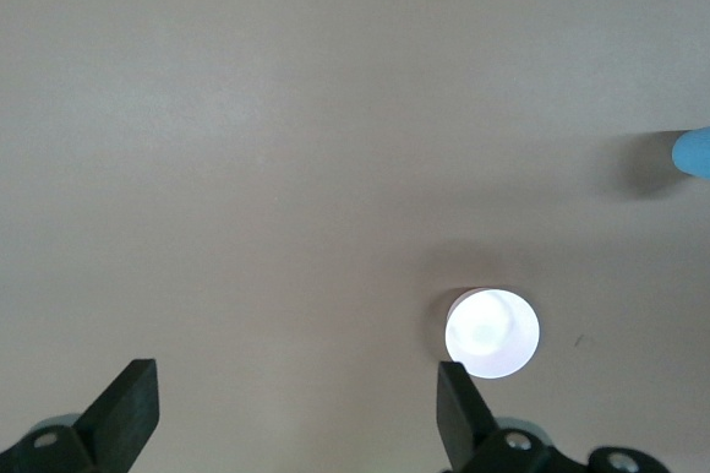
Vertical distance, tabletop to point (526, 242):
0.00m.
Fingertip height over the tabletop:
0.46m.
